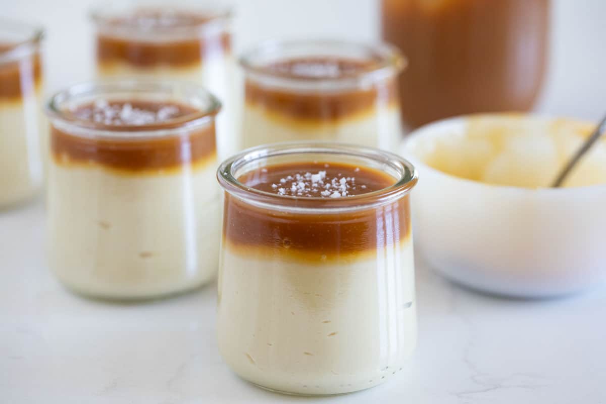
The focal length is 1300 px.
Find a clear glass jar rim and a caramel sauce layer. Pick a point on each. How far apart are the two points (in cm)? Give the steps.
Clear glass jar rim: at (317, 202), depth ≈ 43.8 cm
Caramel sauce layer: at (310, 225), depth ≈ 44.1 cm
Gap in the image plane ≈ 0.9 cm
Depth gap = 44.1 − 43.8 = 0.3 cm
Straight-line distance = √(gap in the image plane² + depth gap²) = √(0.9² + 0.3²) = 0.9 cm
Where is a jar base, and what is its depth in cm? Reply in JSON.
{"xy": [134, 298], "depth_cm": 52.3}
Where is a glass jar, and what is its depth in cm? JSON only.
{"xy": [315, 275], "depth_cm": 44.3}
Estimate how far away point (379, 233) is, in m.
0.451
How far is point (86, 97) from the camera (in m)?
0.563
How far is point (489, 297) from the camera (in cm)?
53.9
